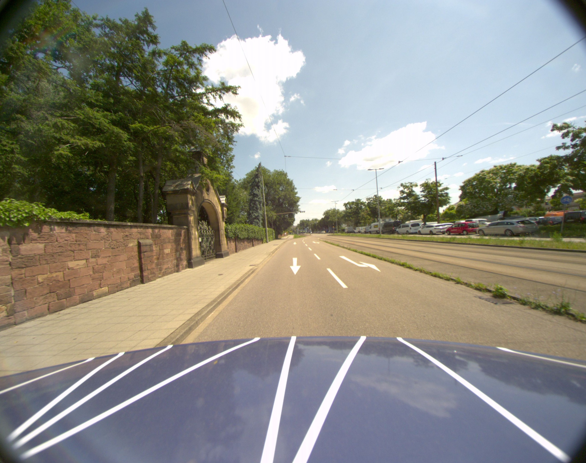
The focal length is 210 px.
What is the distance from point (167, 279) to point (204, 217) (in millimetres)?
8316

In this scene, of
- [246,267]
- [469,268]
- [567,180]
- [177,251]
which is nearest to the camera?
[469,268]

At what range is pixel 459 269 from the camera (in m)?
7.36

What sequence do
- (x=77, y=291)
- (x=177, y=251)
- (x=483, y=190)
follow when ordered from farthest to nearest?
(x=483, y=190) > (x=177, y=251) > (x=77, y=291)

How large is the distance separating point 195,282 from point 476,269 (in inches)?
381

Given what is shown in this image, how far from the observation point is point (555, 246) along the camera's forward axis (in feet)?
30.5

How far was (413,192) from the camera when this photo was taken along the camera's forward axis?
123 feet

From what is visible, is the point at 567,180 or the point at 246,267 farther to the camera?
the point at 567,180

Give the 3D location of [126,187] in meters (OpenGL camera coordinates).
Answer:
(-15.46, 4.27, -19.02)

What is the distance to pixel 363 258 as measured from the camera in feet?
38.1

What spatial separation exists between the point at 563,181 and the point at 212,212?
2582 cm

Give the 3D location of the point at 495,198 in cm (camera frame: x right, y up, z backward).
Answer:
(4240, 744, -4323)

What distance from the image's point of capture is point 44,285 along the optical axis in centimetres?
407

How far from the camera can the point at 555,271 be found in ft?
20.2

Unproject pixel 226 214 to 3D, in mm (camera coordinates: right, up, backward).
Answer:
(-4730, 1338, -14483)

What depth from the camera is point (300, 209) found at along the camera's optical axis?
5096 centimetres

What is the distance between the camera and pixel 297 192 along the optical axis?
176 feet

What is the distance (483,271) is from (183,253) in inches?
448

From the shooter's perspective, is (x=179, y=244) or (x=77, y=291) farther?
(x=179, y=244)

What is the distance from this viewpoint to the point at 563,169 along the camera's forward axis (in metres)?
16.9

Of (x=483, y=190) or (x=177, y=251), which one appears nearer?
(x=177, y=251)

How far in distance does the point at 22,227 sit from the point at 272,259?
10.0m

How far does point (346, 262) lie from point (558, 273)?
21.9 feet
